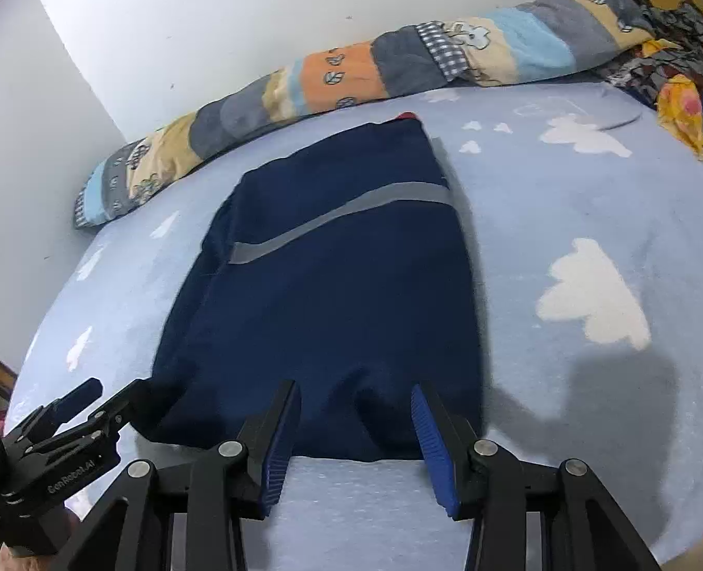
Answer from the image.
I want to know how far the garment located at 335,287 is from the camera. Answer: 8.4 inches
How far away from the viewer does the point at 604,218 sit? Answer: 8.5 inches
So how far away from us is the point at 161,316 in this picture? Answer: 13.6 inches
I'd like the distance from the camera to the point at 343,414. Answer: 6.3 inches
